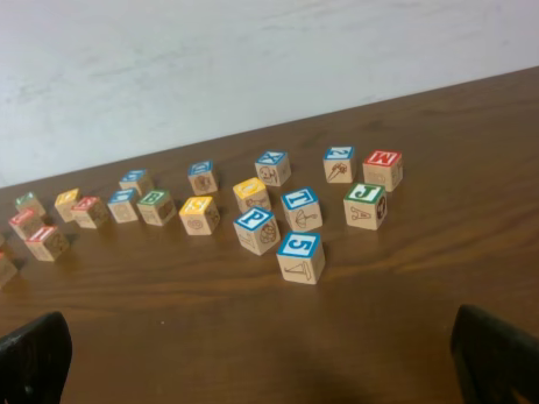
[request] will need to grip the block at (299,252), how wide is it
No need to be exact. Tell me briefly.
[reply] For the block at (299,252), the width is 38 millimeters.
